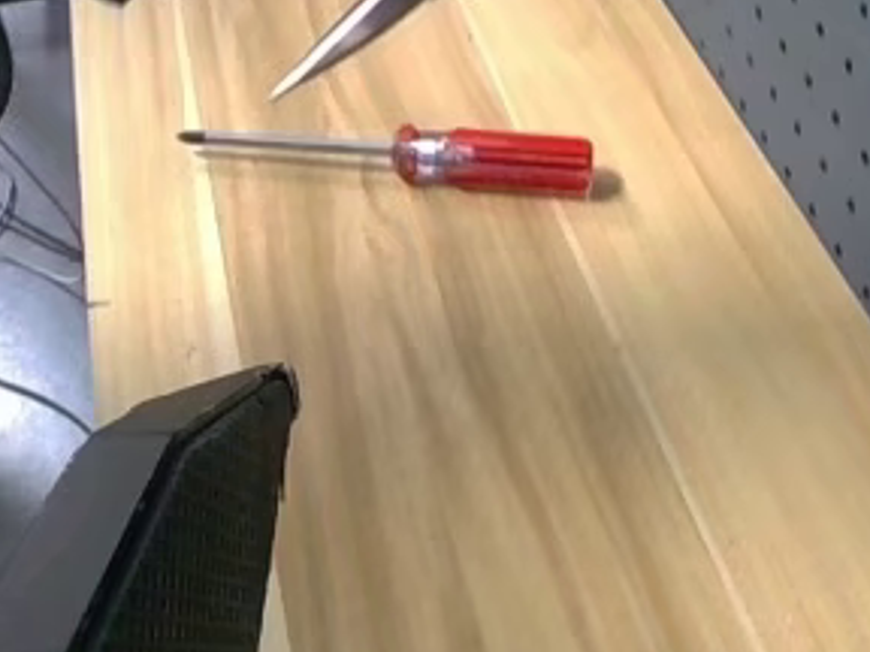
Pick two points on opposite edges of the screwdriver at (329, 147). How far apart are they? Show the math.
Actual size ≈ 18.2 cm
Edge pixels: (179, 135), (592, 169)
Size in pixels = √((592 − 179)² + (169 − 135)²) = 414 px
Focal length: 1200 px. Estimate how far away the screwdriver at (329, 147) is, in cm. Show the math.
Distance = focal length × actual size ÷ size in pixels = 1200 × 18.2 ÷ 414 = 52.8 cm
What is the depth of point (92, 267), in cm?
47.5
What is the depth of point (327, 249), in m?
0.484
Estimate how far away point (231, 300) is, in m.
0.466
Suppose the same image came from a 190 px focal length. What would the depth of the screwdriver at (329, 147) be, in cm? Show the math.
Distance = focal length × actual size ÷ size in pixels = 190 × 18.2 ÷ 414 = 8.4 cm
